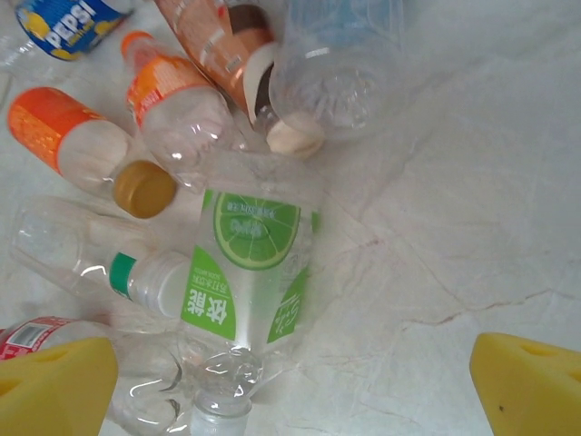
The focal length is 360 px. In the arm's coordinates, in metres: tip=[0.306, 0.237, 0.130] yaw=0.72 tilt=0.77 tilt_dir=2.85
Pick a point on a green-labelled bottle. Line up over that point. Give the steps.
Green-labelled bottle: pixel (250, 272)
Spot straight below the gripper: (389, 314)
Gap right in the image ≈ -0.054 m
Gap up in the image ≈ 0.023 m
Image right, in the arm's axes = (cos(yaw), sin(yaw)) = (cos(0.72), sin(0.72)) = (0.752, 0.659)
Image up, in the arm's axes = (-sin(yaw), cos(yaw)) = (-0.659, 0.752)
Move = gap right × image right + gap up × image up = -0.054 × (0.752, 0.659) + 0.023 × (-0.659, 0.752) = (-0.056, -0.018) m
New position = tip + move = (0.306, 0.237) + (-0.056, -0.018) = (0.250, 0.219) m
Length of the move = √((-0.056)² + (-0.018)²) = 0.059 m
Lined up to begin with (within 0.02 m)? 0.059 ≥ 0.02, so no
